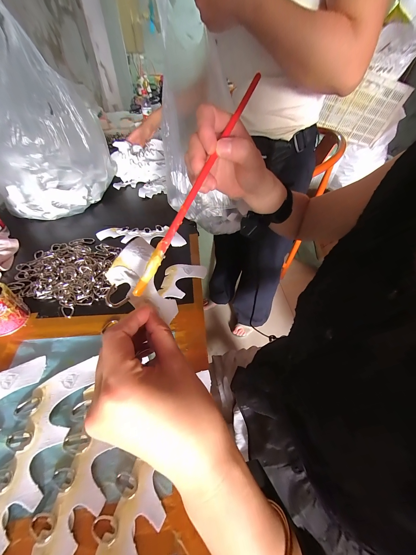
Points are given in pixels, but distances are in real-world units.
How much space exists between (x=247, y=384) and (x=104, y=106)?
1872 millimetres

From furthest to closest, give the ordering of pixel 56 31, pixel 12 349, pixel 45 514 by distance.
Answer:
pixel 56 31 → pixel 12 349 → pixel 45 514

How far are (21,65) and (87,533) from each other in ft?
2.647

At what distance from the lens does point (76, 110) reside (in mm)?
491

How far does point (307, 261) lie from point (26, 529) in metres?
1.567

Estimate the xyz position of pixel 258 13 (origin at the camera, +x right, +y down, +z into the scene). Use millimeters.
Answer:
(90, -472, 365)

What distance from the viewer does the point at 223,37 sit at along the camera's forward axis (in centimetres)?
41.5

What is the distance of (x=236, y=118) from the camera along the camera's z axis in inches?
7.94

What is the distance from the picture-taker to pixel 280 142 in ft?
1.725

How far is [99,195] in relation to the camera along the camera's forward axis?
0.642 meters

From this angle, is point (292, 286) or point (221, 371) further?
point (292, 286)

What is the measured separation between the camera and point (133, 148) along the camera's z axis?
0.755m

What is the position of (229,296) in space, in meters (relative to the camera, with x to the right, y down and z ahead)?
(0.131, 0.116, 1.218)

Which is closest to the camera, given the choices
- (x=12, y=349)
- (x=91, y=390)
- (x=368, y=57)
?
(x=91, y=390)

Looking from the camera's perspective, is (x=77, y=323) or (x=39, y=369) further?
(x=77, y=323)

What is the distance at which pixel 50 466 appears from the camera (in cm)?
24.3

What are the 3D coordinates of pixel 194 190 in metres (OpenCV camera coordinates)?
(-0.012, -0.080, 0.188)

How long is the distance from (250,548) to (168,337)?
13.3 centimetres

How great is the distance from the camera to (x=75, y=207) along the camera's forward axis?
23.48 inches

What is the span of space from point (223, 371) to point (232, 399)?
0.197ft

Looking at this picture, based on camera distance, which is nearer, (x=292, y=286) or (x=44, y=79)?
(x=44, y=79)

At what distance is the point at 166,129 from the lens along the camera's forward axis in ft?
1.531

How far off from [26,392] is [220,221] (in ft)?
1.597
